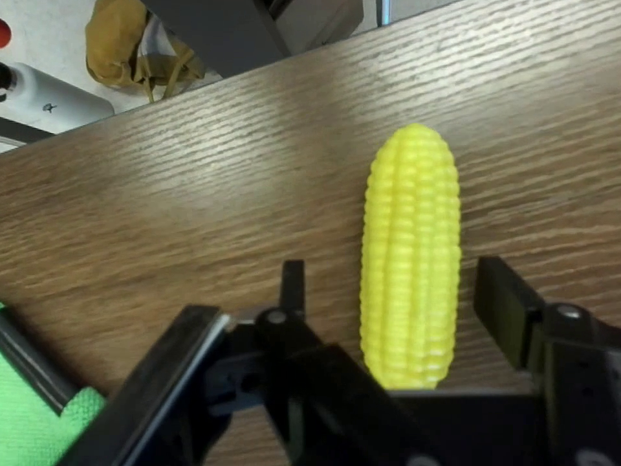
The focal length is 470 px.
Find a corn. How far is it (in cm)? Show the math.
Pixel: (411, 252)
Opposite edges: (360, 254), (461, 259)
Span in the image = sqrt((461 - 360)^2 + (259 - 254)^2) = 101 px
Physical span: about 3.7 cm
Depth = focal length * physical span / span in the image = 470 * 3.7 / 101 = 17.2 cm
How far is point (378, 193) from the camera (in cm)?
17.7
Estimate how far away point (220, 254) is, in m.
0.207
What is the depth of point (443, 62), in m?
0.189
